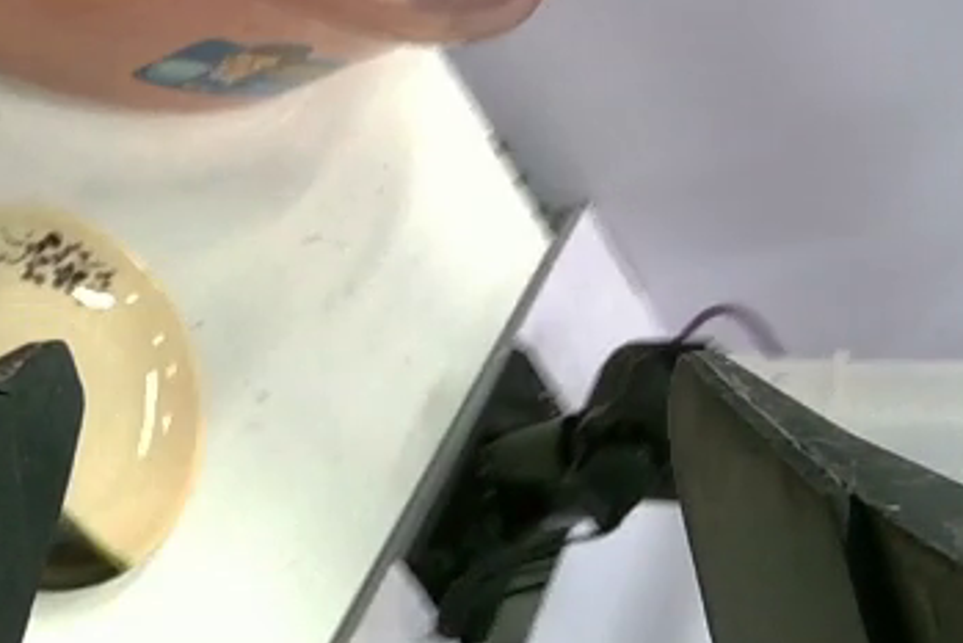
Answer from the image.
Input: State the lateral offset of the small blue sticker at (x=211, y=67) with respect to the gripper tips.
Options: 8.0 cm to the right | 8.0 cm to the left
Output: 8.0 cm to the left
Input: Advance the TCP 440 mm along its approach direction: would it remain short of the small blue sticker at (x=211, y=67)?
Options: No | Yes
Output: No
